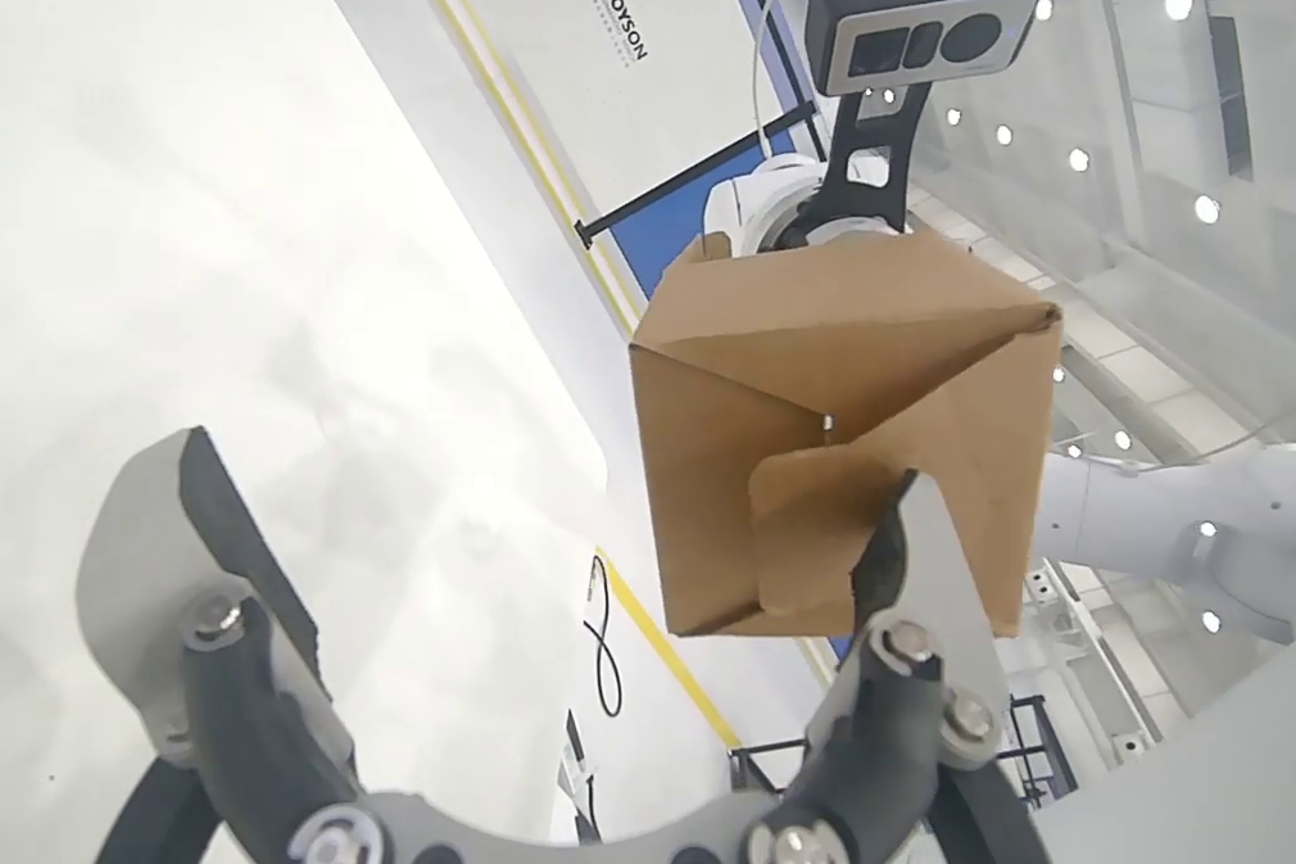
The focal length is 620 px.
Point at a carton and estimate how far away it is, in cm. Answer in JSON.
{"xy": [792, 379], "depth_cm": 12.4}
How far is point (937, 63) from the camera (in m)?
0.198
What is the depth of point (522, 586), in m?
0.496
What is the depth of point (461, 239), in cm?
60.5
